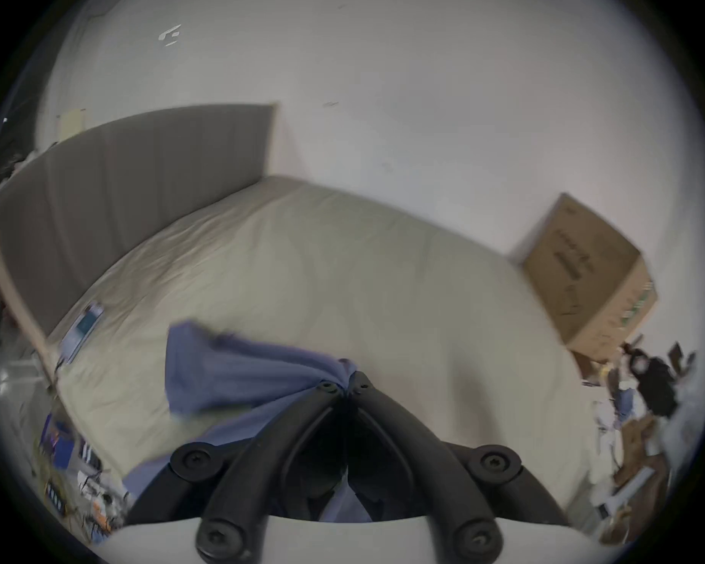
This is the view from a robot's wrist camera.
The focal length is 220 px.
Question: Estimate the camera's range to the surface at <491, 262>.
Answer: The surface at <491, 262> has a depth from the camera of 855 mm.

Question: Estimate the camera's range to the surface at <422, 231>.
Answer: The surface at <422, 231> has a depth from the camera of 852 mm.

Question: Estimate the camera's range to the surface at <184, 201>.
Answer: The surface at <184, 201> has a depth from the camera of 523 mm.

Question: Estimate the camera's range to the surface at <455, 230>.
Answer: The surface at <455, 230> has a depth from the camera of 1014 mm.

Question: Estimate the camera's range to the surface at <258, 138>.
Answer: The surface at <258, 138> has a depth from the camera of 751 mm.

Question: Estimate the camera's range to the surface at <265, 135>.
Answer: The surface at <265, 135> has a depth from the camera of 786 mm.

